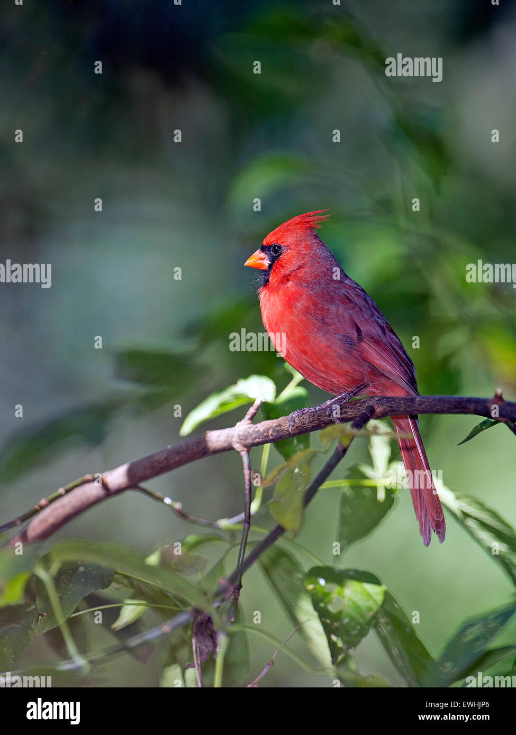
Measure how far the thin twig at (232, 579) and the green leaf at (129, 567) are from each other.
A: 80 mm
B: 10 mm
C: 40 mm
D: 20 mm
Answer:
A
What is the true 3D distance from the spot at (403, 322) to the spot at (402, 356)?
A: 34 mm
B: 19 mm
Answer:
A
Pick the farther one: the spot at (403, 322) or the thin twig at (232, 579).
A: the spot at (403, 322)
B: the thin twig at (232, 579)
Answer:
A
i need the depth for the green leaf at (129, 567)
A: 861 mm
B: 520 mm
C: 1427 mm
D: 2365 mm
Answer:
B
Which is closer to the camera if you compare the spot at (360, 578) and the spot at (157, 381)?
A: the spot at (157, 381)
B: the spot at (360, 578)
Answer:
B
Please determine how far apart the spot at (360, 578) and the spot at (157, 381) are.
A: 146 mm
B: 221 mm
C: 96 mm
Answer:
B
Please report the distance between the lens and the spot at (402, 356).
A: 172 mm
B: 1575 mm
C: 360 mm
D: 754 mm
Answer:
D
